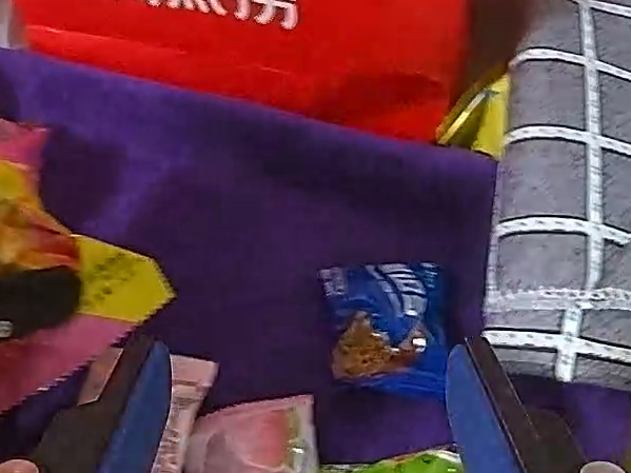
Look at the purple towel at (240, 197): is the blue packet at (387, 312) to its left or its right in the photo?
right
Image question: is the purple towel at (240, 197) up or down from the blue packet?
up
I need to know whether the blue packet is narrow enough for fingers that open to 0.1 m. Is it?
yes
